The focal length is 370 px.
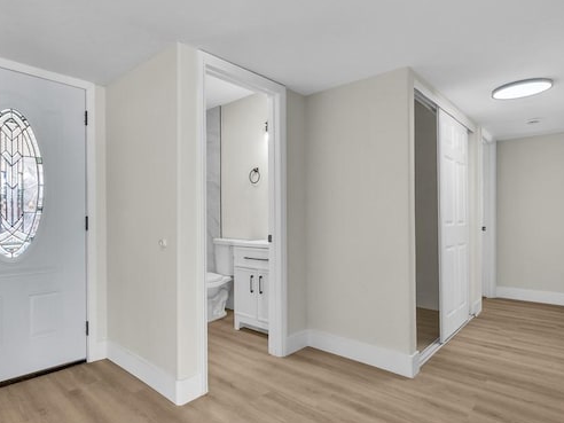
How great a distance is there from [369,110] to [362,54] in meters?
0.52

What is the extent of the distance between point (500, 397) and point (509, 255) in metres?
3.61

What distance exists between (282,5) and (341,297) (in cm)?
222

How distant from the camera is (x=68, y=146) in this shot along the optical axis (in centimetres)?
277

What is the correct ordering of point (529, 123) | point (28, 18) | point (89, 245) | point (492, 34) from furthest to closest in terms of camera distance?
point (529, 123), point (89, 245), point (492, 34), point (28, 18)

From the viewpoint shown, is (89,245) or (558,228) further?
(558,228)

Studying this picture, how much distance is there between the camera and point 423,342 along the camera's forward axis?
3.55 meters

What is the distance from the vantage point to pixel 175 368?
2269mm

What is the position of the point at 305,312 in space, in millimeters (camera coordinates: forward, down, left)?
(3394, 921, -206)

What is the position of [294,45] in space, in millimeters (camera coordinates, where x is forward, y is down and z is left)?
(2434, -1057, -69)

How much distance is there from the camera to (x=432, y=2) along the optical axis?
6.54 ft

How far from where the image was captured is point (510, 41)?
2472mm

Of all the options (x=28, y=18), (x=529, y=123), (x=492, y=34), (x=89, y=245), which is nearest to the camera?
(x=28, y=18)

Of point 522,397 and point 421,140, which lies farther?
point 421,140

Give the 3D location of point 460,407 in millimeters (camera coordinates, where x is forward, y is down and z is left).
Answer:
(2339, 1198, -1078)

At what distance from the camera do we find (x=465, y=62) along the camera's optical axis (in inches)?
110

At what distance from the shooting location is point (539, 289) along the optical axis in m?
5.35

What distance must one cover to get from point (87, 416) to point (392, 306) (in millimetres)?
2197

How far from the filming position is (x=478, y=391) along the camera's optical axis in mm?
2569

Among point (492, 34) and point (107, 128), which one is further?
point (107, 128)

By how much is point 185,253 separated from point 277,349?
4.33 feet

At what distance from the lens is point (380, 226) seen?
2.97 meters

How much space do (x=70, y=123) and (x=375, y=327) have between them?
2.86m
